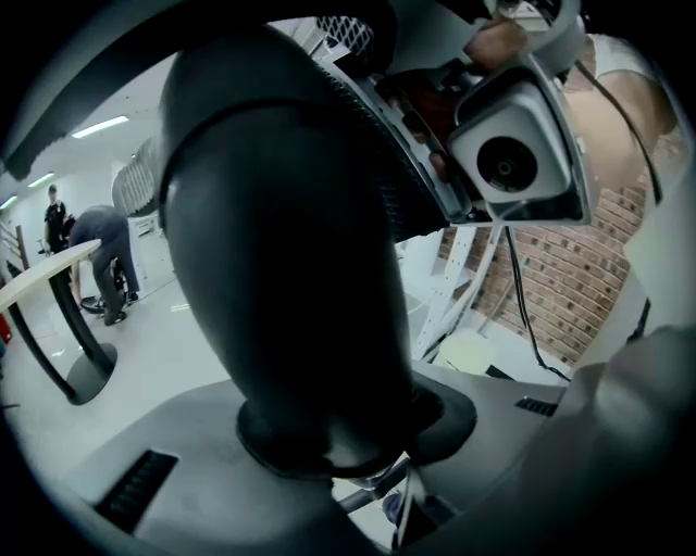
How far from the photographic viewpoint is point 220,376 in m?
0.690

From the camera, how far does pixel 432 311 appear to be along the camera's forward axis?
1.861 ft

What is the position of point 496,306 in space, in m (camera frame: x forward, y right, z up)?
(0.771, 0.841, -0.165)

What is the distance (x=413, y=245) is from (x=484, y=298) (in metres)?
0.707

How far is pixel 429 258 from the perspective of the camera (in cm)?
68.0

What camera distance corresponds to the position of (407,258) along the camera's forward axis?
2.345ft

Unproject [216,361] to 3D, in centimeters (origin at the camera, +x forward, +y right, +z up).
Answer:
(75.9, -80.5, -49.5)

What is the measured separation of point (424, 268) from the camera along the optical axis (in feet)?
2.269

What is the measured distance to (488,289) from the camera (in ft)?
2.918

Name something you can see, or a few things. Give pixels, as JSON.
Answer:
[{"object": "thick black tube", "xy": [284, 272]}]

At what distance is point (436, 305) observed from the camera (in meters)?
0.547

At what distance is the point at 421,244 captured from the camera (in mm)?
674
